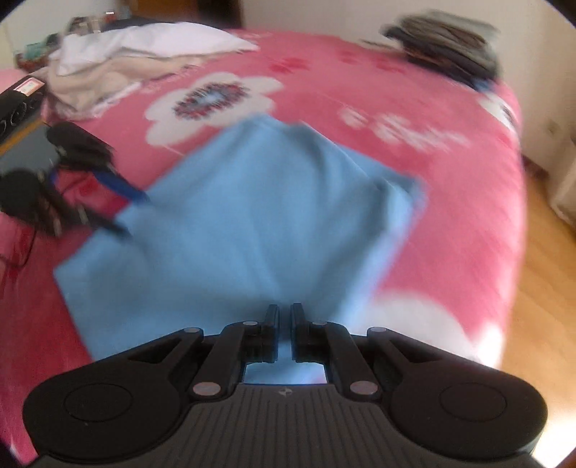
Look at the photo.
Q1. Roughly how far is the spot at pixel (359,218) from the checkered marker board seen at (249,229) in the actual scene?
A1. not visible

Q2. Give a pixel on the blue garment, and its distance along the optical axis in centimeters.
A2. (270,223), 21.5 centimeters

